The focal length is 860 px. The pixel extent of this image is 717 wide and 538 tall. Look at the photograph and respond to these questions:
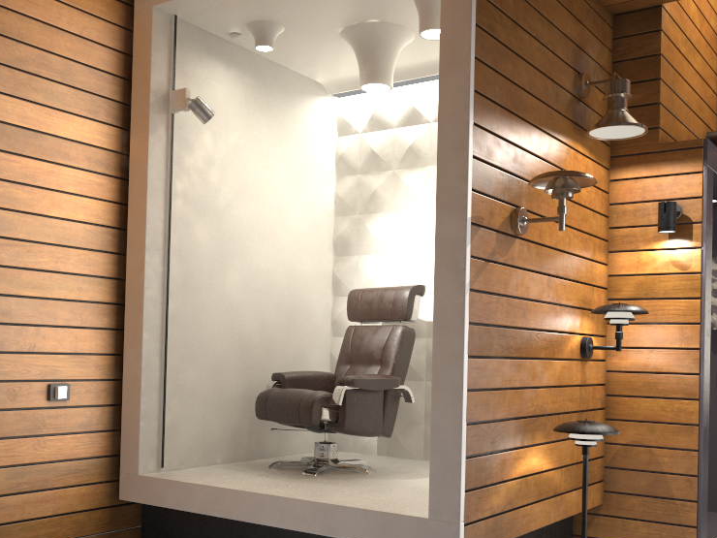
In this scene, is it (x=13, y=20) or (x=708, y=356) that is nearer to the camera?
(x=13, y=20)

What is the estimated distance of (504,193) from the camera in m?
3.74

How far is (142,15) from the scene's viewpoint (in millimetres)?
4649

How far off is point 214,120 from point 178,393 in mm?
1560

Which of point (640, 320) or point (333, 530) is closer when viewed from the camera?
point (333, 530)

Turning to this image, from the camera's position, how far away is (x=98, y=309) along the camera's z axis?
443 cm

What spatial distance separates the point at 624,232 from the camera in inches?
190

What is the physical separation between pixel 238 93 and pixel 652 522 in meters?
3.37

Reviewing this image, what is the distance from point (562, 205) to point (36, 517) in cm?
286

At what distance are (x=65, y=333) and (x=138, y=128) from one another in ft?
3.79

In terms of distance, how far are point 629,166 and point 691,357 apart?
111 cm

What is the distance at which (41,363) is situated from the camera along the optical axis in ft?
13.6

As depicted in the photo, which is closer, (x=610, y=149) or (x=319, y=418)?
(x=319, y=418)

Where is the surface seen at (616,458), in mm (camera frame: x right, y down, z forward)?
(1432, 1047, 4712)

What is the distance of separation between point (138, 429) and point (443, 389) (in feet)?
5.95

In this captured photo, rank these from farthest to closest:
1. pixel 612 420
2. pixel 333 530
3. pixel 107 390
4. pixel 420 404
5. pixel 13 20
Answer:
pixel 420 404, pixel 612 420, pixel 107 390, pixel 13 20, pixel 333 530

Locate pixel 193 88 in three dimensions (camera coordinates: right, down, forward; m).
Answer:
(-0.92, -0.99, 4.83)

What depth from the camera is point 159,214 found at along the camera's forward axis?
180 inches

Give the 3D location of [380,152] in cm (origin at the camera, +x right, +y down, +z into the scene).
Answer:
(14, -76, 573)

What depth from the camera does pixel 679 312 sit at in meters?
4.61

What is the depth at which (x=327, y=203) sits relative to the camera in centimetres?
584

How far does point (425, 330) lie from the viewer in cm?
542

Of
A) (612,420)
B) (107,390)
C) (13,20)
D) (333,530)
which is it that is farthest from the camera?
(612,420)
